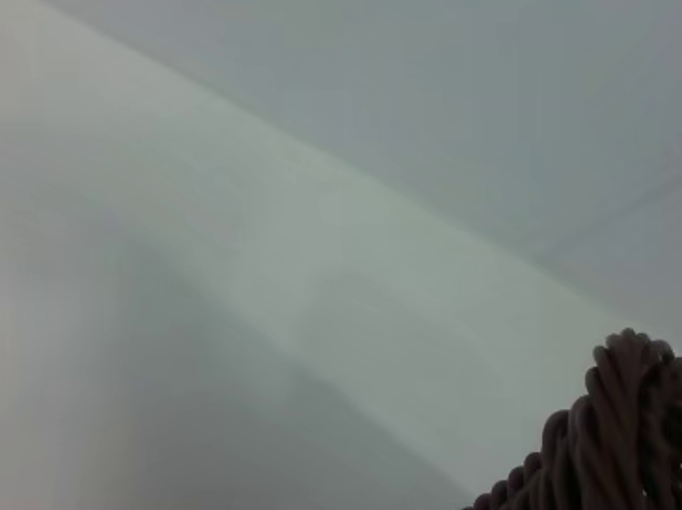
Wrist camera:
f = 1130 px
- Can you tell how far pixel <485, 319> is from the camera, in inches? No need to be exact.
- 22 in.
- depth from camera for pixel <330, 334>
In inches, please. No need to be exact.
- 18 in.
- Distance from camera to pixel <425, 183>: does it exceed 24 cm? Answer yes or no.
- Yes.
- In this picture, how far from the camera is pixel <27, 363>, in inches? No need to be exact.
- 13 in.
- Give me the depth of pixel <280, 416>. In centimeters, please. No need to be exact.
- 41 cm.
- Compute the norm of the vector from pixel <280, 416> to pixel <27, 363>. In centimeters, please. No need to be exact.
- 10 cm.
